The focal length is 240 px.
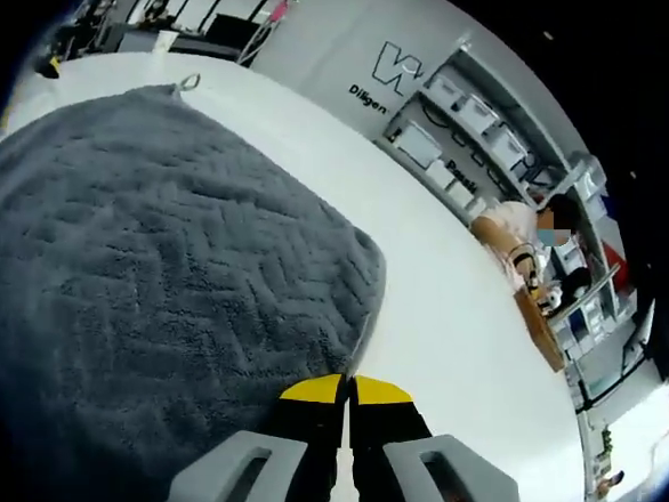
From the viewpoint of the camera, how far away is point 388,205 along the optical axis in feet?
1.27

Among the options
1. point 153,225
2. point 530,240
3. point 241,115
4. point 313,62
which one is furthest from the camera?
point 313,62

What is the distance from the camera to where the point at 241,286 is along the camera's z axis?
11.1 cm

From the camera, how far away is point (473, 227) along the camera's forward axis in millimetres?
1021

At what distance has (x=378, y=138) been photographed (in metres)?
1.85

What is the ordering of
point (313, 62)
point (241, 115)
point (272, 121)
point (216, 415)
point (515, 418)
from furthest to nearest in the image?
point (313, 62)
point (272, 121)
point (241, 115)
point (515, 418)
point (216, 415)

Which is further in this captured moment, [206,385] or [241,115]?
[241,115]

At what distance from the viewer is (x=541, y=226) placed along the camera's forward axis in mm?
874

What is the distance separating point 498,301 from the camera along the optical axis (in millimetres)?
472

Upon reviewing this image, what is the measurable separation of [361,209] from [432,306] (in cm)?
14.8

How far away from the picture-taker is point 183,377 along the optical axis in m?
0.07

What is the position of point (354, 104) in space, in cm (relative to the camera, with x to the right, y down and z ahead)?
(19.8, -155.1, 220.2)

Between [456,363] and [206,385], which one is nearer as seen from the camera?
[206,385]

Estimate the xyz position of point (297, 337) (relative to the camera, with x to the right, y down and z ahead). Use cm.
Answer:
(-1.8, 4.2, 11.1)

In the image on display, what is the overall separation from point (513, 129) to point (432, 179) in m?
1.26

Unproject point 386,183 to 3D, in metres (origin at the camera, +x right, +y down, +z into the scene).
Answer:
(0.111, -0.147, 0.497)

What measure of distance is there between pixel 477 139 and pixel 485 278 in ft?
5.17

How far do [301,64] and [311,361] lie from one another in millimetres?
2788

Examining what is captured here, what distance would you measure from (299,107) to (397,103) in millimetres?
2009

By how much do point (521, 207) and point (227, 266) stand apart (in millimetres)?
1280

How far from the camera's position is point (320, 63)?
1.98 meters

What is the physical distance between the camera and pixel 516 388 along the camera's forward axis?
24.9cm
